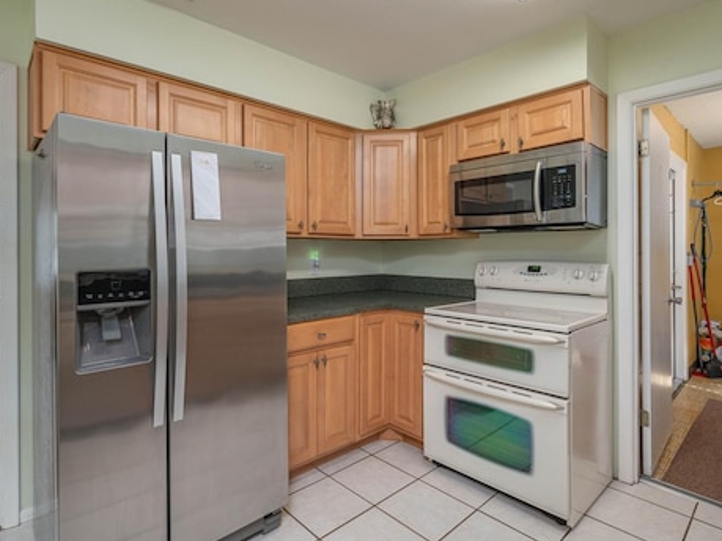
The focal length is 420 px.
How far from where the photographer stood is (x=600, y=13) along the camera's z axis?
223 centimetres

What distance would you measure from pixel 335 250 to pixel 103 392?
2102 mm

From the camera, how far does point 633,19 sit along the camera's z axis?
2309 millimetres

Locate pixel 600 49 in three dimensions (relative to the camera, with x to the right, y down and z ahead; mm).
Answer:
(1301, -1217, 2392)

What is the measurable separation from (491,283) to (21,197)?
8.84 ft

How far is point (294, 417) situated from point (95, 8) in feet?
7.19

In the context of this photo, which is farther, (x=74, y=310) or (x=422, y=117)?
(x=422, y=117)

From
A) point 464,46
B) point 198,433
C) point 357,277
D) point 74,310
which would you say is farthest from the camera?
point 357,277

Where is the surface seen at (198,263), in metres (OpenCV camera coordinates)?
(-0.64, -0.03, 1.61)

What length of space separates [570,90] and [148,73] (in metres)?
2.17

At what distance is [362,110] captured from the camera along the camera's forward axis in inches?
121

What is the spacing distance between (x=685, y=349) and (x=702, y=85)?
287 centimetres

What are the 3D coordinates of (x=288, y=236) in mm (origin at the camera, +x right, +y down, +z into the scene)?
(-469, -217, 2643)

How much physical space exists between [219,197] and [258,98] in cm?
100

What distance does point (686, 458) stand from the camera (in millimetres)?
2726

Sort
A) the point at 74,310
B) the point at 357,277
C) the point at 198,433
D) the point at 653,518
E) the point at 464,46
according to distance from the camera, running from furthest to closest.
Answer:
1. the point at 357,277
2. the point at 464,46
3. the point at 653,518
4. the point at 198,433
5. the point at 74,310

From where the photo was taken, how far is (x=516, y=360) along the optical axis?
7.02 ft

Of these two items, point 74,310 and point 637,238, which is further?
point 637,238

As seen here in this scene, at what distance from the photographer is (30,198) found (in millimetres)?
1916

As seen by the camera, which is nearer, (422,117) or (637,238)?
(637,238)

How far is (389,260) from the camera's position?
3.63 meters

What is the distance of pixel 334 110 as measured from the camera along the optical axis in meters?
2.84

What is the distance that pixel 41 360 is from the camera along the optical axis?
168cm
